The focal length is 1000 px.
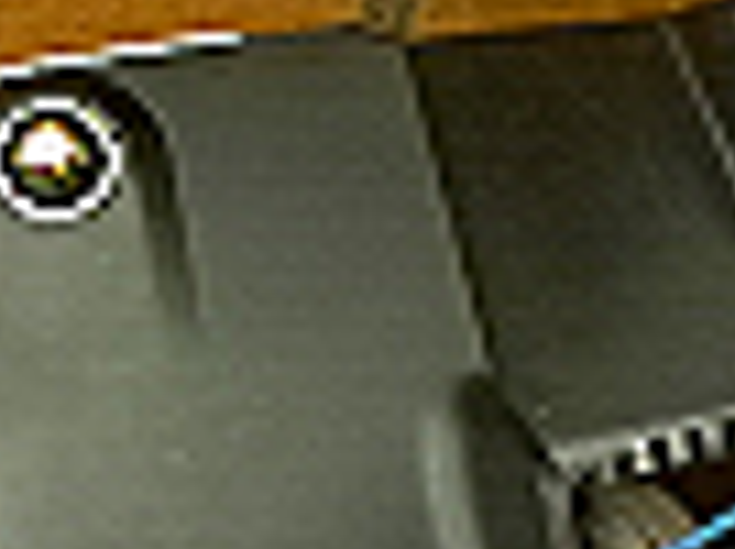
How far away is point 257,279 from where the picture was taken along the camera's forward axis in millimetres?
440

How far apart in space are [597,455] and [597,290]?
0.269 feet

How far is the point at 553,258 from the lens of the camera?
48.4 cm

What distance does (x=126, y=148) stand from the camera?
0.45 m

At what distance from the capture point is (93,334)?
0.42 meters

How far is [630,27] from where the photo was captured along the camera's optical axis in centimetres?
55.2

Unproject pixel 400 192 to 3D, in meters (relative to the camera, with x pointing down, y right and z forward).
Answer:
(-0.038, 0.015, 0.463)

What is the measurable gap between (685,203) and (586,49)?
100mm

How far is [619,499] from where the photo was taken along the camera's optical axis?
15.74 inches

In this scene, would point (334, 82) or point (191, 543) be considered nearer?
point (191, 543)

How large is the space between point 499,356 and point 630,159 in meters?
0.14

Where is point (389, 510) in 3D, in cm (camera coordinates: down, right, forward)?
(9.8, 0.9, 41.2)

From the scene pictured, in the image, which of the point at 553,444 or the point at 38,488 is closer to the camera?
the point at 38,488

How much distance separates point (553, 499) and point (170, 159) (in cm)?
22.5

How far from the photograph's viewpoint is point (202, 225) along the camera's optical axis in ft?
1.46

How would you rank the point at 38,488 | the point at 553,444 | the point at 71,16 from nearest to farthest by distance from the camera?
the point at 38,488
the point at 553,444
the point at 71,16

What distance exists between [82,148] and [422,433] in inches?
7.62

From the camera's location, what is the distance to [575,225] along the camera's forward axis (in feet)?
1.62

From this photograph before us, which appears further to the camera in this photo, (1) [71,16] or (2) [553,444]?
(1) [71,16]

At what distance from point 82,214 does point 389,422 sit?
0.16 m

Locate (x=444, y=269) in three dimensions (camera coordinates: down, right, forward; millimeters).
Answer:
(-2, 35, 453)

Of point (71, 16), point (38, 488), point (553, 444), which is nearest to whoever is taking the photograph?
point (38, 488)

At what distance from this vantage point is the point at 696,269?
49.9 cm
